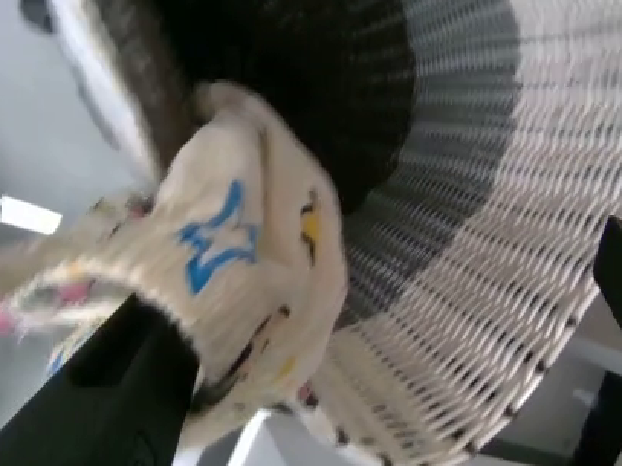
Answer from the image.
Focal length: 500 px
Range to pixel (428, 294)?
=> 0.385 m or so.
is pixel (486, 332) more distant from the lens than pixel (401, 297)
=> No.
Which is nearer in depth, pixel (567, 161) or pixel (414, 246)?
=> That would be pixel (567, 161).
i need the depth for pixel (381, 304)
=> Its depth is about 0.408 m.
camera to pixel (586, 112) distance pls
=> 0.331 m.
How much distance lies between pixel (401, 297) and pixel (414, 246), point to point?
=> Roughly 0.055 m in a straight line.
